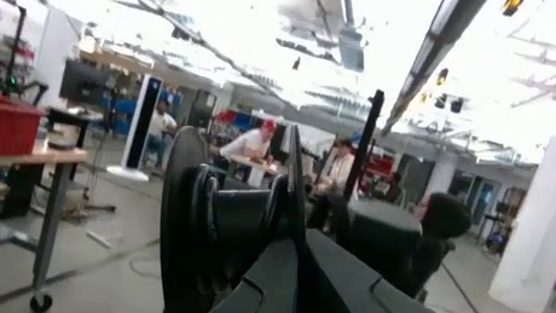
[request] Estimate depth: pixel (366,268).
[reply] 0.08 m.
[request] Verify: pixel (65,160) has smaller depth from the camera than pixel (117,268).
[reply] Yes
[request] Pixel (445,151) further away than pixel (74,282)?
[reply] Yes
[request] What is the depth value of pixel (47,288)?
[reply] Somewhere near 2.40 m.
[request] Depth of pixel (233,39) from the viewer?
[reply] 5.46 m or so.
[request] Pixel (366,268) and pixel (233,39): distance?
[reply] Close to 5.66 m.
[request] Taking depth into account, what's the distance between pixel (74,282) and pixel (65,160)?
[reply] 1.11 m
